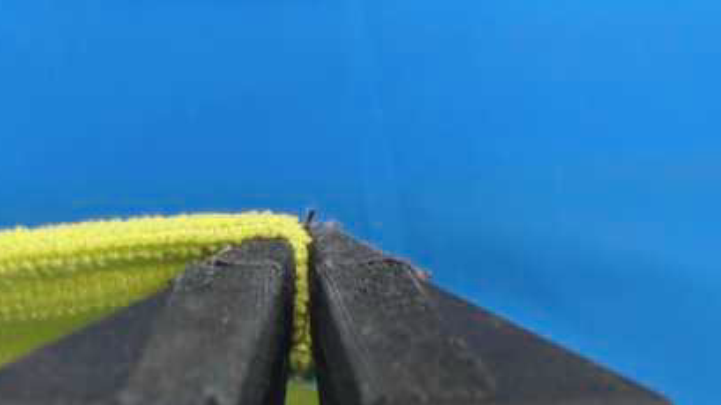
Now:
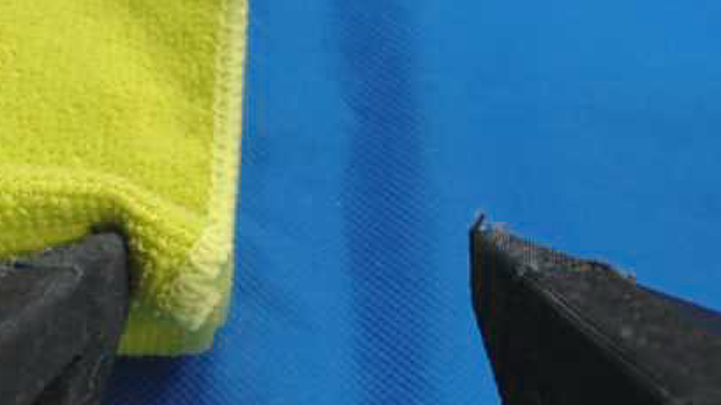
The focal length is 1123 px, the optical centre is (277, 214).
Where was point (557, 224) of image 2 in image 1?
out of view
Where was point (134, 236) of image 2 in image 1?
moved
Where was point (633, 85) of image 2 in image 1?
out of view
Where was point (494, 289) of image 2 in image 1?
on the gripper
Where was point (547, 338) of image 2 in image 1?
on the gripper
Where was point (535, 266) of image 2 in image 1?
on the gripper
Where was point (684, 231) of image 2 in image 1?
out of view
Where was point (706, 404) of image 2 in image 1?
on the gripper
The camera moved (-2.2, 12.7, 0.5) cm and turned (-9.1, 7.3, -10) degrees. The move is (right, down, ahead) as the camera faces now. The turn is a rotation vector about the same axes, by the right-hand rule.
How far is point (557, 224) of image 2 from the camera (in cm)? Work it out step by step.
In image 1: out of view, so can't triangulate
Estimated depth ≈ 21.6 cm
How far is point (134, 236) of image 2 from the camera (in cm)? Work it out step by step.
In image 1: it moved, so can't triangulate
Estimated depth ≈ 16.0 cm
